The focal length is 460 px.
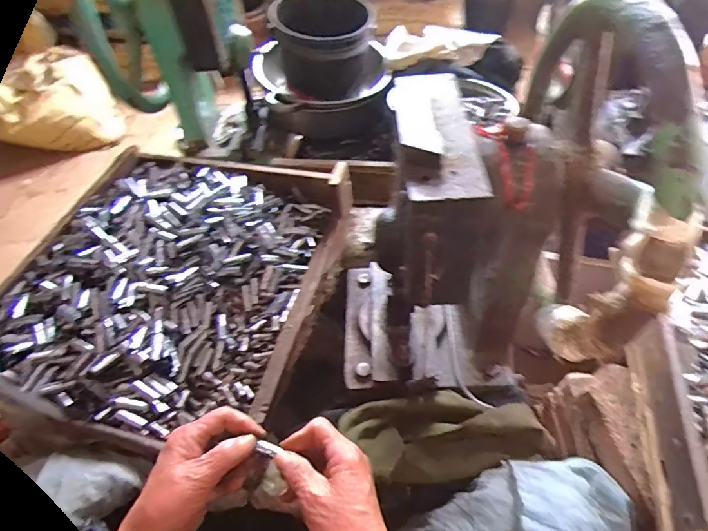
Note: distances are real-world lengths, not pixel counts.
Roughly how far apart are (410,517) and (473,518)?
0.09m

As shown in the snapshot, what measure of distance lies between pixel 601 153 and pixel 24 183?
160.9 cm

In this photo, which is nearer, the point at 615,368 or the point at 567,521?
the point at 567,521

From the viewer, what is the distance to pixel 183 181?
2.347ft

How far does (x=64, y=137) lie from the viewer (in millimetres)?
1515

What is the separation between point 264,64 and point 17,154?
1.07 meters

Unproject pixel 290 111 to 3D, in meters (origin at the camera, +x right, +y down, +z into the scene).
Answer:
(-0.126, -0.305, 0.915)

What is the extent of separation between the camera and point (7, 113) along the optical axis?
1.36 meters

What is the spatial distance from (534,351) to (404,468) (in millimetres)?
677

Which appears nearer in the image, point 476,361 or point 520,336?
point 476,361

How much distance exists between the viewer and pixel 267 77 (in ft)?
3.61

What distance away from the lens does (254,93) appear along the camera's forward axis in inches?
40.41

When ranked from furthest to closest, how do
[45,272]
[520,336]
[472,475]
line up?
[520,336]
[45,272]
[472,475]

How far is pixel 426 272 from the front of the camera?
0.42 meters

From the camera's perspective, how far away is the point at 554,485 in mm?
520

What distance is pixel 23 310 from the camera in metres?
0.58

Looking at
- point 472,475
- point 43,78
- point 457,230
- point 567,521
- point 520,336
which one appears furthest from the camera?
point 43,78

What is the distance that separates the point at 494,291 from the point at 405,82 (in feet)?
0.81

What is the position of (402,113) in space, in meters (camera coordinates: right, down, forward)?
(0.043, -0.135, 0.407)

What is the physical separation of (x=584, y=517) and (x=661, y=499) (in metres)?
0.08

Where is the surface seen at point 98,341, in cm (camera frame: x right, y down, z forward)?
(-31.5, 9.3, 57.1)

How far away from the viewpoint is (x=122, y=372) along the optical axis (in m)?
0.57

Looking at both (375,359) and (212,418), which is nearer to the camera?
(212,418)
